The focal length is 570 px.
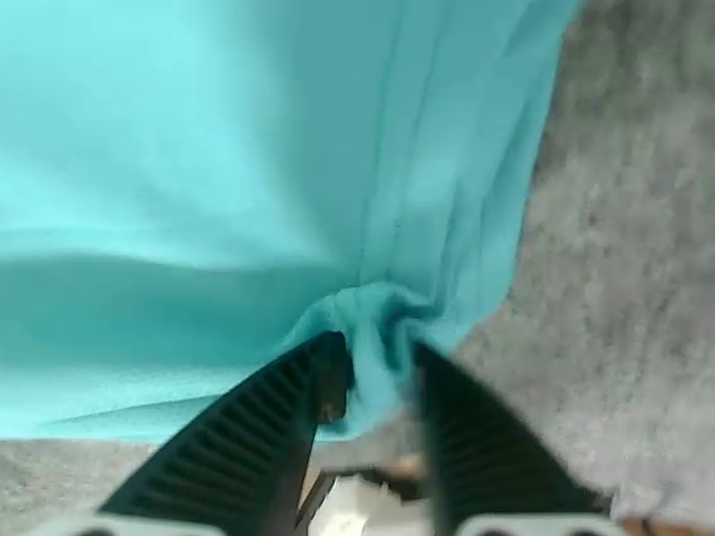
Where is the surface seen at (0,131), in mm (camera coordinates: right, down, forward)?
(-69, -27, 113)

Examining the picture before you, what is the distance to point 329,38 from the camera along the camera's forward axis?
0.099 metres

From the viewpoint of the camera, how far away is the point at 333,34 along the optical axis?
0.099 m

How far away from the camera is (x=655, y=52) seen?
103 millimetres

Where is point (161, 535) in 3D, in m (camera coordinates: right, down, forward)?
(-0.025, 0.034, 0.075)

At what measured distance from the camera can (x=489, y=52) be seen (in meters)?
0.098

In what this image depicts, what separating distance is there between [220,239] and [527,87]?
7.3cm

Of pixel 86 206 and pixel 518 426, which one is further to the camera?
pixel 86 206

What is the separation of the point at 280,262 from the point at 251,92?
0.138 feet

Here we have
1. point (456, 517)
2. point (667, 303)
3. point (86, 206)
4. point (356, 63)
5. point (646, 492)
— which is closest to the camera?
point (456, 517)

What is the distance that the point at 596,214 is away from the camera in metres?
0.131

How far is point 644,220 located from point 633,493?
160 mm

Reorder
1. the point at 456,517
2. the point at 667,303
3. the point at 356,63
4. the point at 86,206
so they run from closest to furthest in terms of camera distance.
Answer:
1. the point at 456,517
2. the point at 356,63
3. the point at 86,206
4. the point at 667,303

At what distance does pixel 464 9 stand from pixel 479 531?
8.0cm

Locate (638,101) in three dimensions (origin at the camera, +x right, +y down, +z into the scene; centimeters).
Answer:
(5.6, -3.3, 11.0)

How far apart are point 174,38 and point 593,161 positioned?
0.287 ft

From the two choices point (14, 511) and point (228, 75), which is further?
point (14, 511)

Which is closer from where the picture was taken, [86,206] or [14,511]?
[86,206]

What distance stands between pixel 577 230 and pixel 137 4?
104 millimetres

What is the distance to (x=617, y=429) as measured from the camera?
7.91 inches

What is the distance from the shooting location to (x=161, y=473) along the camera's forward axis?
87 millimetres

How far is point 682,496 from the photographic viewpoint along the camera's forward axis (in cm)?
23.9

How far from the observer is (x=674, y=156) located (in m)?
0.119
